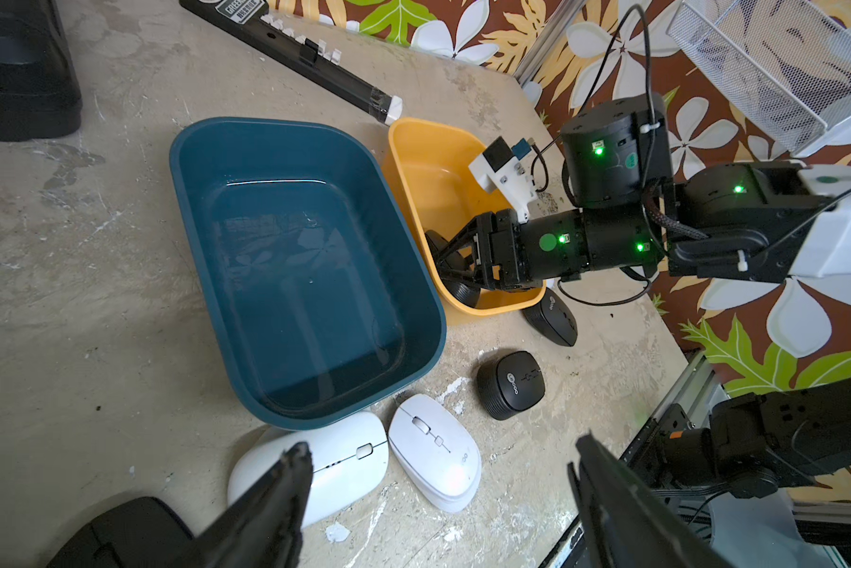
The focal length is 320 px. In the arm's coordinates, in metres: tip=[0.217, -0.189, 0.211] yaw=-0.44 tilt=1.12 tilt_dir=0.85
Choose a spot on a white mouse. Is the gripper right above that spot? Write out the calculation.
White mouse: at (339, 457)
Spot straight below the gripper: (326, 481)
Error right in the picture ~ 0.006 m
Error up in the picture ~ 0.014 m
Picture right, in the arm's axes = (cos(yaw), sin(yaw)) = (cos(-0.44), sin(-0.44)) = (0.905, -0.426)
Picture up, in the arm's axes = (-sin(yaw), cos(yaw)) = (0.426, 0.905)
Move = error right * picture right + error up * picture up = 0.006 * (0.905, -0.426) + 0.014 * (0.426, 0.905) = (0.011, 0.010) m
Goal = tip + move = (0.217, -0.189) + (0.011, 0.010) = (0.228, -0.179) m
Distance to move = sqrt(0.011**2 + 0.010**2) = 0.015 m
Lined up (within 0.02 m)? 0.015 < 0.02, so yes
